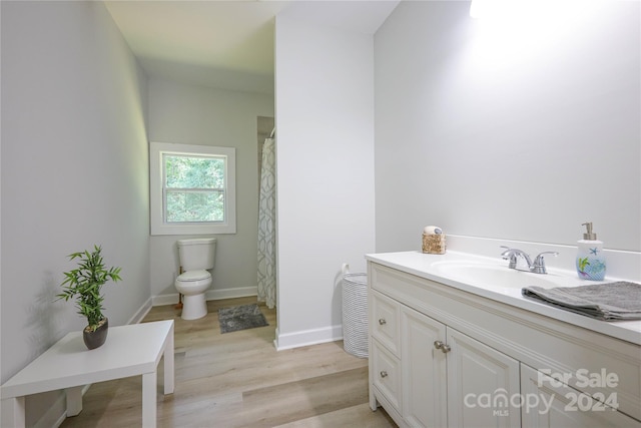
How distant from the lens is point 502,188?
1235 millimetres

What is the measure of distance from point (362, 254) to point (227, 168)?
204 cm

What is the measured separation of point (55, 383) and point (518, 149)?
6.99 ft

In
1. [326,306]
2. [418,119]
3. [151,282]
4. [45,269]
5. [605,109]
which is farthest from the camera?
[151,282]

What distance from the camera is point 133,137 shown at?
245 cm

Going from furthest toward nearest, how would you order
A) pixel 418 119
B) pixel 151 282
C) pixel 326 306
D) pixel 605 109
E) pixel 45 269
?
pixel 151 282 > pixel 326 306 > pixel 418 119 > pixel 45 269 > pixel 605 109

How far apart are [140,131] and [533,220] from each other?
3349 millimetres

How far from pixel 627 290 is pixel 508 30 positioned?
3.87ft

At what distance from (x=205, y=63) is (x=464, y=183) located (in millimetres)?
2755

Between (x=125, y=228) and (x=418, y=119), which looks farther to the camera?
(x=125, y=228)

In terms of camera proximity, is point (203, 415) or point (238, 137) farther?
point (238, 137)

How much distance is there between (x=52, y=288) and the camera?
48.9 inches

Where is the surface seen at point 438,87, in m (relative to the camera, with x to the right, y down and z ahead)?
(0.74, -0.79, 1.59)

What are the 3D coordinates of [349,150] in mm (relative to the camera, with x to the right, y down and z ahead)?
(246, -544, 2188)

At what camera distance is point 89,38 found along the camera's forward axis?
5.43 ft

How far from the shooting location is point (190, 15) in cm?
200

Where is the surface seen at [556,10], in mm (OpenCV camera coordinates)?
(945, -815, 1017)

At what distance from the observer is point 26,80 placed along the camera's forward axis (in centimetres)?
109

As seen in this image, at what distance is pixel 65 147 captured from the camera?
1.37 meters

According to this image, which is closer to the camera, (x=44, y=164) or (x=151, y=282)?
(x=44, y=164)

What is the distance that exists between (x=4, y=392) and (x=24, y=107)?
3.62 feet

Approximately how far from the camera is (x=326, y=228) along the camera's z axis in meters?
2.12

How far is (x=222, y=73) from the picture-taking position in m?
2.86
